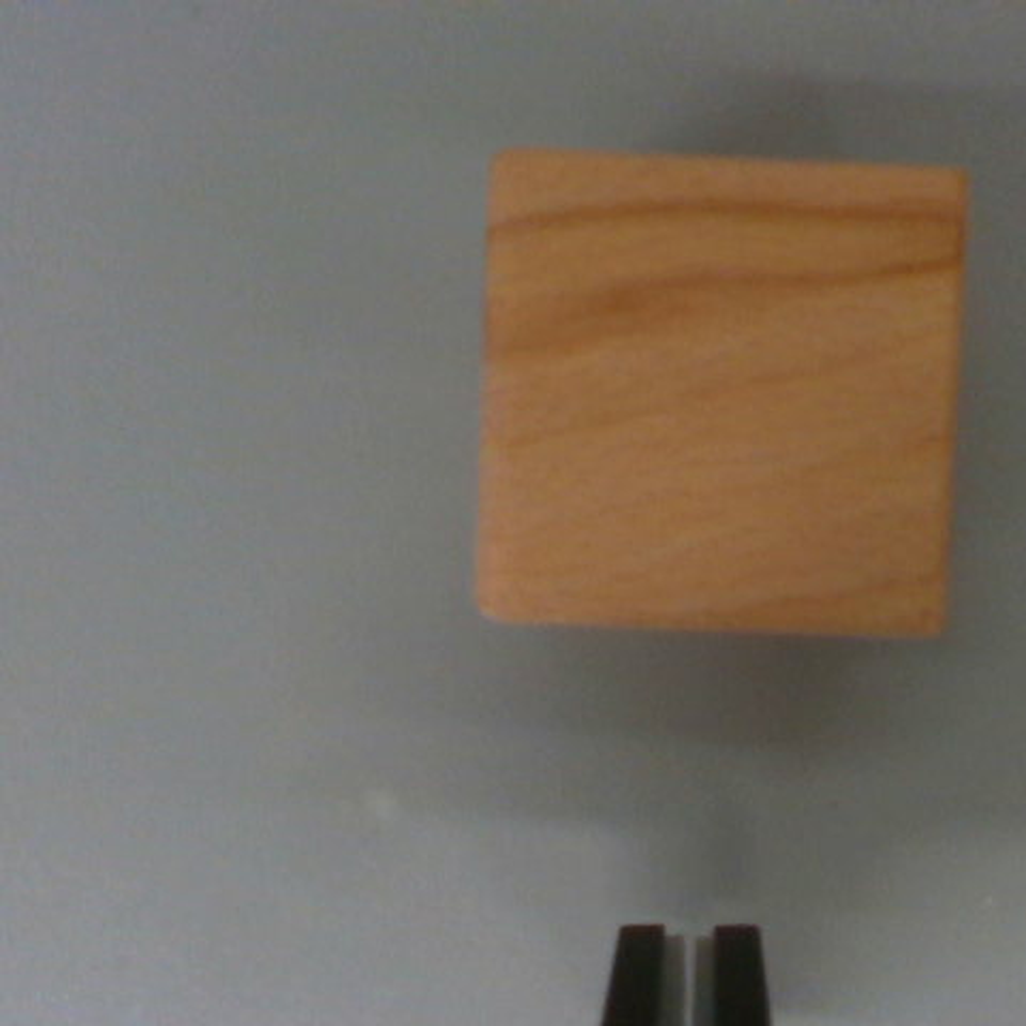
1. Hey, how wide's the light wooden cube? Give it in centimetres. Answer in JSON.
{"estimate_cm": 4.4}
2. What depth does the camera see the light wooden cube at? Give it in centimetres. Answer in JSON.
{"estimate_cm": 12.0}
